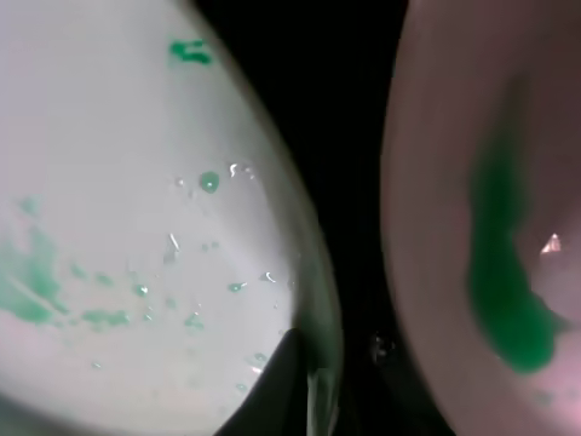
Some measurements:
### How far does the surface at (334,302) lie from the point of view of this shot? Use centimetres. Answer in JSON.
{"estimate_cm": 8.5}

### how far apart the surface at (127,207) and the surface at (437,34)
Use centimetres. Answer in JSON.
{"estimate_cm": 7.0}

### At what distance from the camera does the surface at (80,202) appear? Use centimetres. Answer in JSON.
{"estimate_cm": 9.1}

